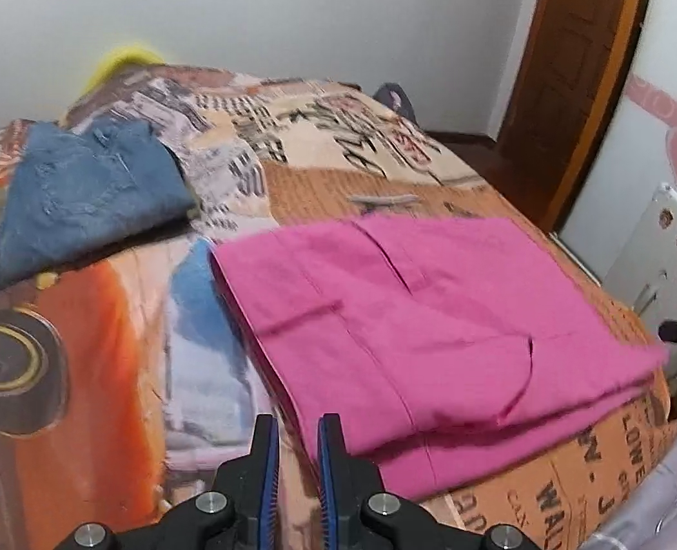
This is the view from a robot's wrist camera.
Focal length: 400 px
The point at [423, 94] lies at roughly 6.6 ft from the camera.
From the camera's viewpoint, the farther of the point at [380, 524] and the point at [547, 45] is the point at [547, 45].
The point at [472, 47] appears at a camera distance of 6.3 ft.
